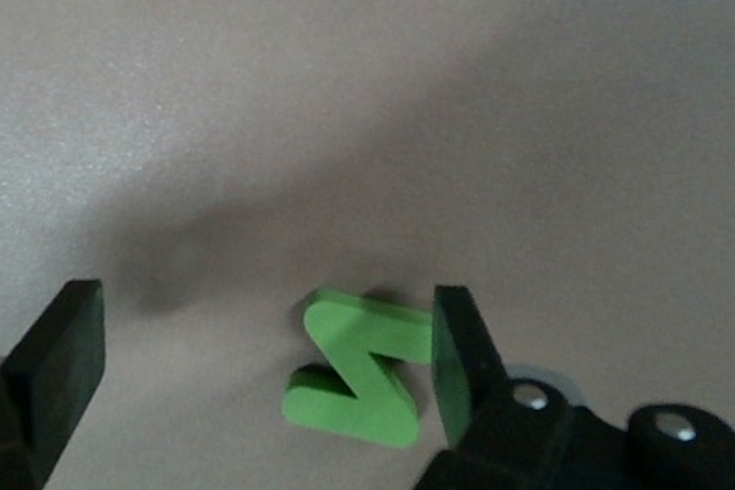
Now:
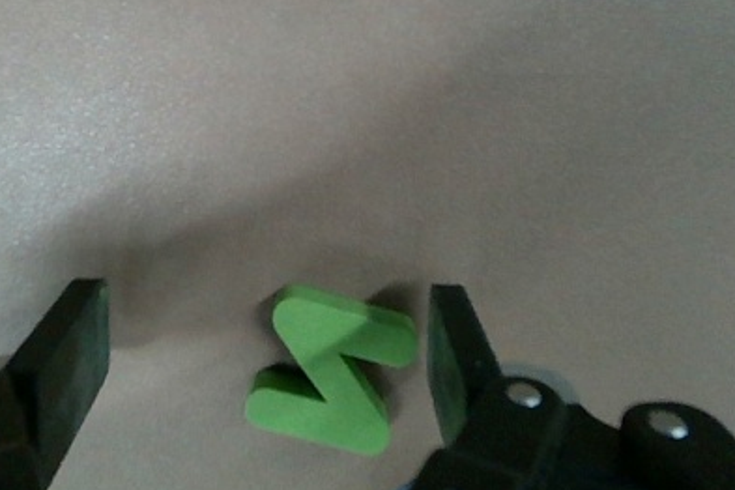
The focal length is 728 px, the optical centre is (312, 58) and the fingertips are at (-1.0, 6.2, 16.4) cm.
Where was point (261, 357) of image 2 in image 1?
[296, 356]
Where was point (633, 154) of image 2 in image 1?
[641, 153]
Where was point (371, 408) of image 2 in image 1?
[400, 403]
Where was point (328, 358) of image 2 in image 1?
[357, 356]
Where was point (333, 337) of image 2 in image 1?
[361, 337]
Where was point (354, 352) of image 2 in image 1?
[381, 350]
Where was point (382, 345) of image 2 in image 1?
[407, 343]
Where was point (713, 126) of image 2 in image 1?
[719, 124]
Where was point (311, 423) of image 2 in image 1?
[345, 419]
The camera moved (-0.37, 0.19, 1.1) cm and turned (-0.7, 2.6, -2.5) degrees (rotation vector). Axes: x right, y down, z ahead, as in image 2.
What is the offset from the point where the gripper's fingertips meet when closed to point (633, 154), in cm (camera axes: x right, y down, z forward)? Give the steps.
Same point in image 1: (641, 153)
Lens distortion: small
Without the rotation = (641, 153) rotated by (0.7, -2.6, 2.5) degrees = (597, 156)
Disparity in x = 597 - 633 = -36 px
Pixels from centre = 597 - 312 = 285 px
Depth = (focal length × move right - pixels from centre × move ahead) / disparity = (728 × (-0.37) - 285 × 1.1) / (-36) = (-269.36 - 313.5) / (-36) = -582.86 / (-36) = 16.2 cm
Right of the camera = (x - centre x) × depth / focal length = (633 - 312) × 16.2 / 728 = 7.1 cm
Down from the camera = (y - centre y) × depth / focal length = (154 - 58) × 16.2 / 728 = 2.1 cm
Offset = (right, down, depth) - fingertips = (7.1, 2.1, 16.2) - (-1.0, 6.2, 16.4) = (8.1, -4.1, -0.2) cm
Between the fingers? no
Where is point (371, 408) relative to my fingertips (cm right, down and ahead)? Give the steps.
Same point in image 1: (400, 403)
Lens distortion: small
Without the rotation = (400, 403) rotated by (0.7, -2.6, 2.5) degrees = (351, 394)
Disparity in x = 351 - 371 = -20 px
Pixels from centre = 351 - 312 = 39 px
Depth = (focal length × move right - pixels from centre × move ahead) / disparity = (728 × (-0.37) - 39 × 1.1) / (-20) = (-269.36 - 42.9) / (-20) = -312.26 / (-20) = 15.6 cm
Right of the camera = (x - centre x) × depth / focal length = (371 - 312) × 15.6 / 728 = 1.3 cm
Down from the camera = (y - centre y) × depth / focal length = (408 - 58) × 15.6 / 728 = 7.5 cm
Offset = (right, down, depth) - fingertips = (1.3, 7.5, 15.6) - (-1.0, 6.2, 16.4) = (2.3, 1.3, -0.8) cm
Between the fingers? maybe
